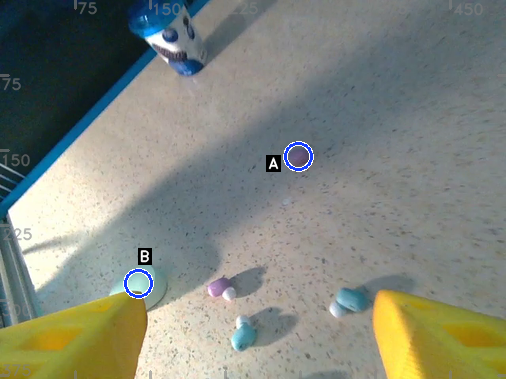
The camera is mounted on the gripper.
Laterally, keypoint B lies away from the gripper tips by 11.6cm to the left.
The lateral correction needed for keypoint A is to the right.
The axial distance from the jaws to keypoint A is 23.5cm.
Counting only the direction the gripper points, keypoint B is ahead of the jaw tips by 16.4cm.
